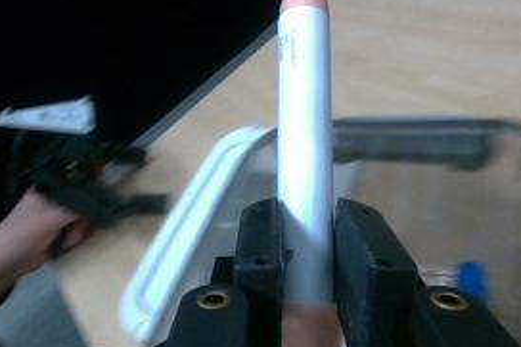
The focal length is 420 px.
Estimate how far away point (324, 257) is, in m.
0.099
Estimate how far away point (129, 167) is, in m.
0.519
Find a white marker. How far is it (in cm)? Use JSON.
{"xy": [303, 52], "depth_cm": 11.9}
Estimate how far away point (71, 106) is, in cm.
39.3
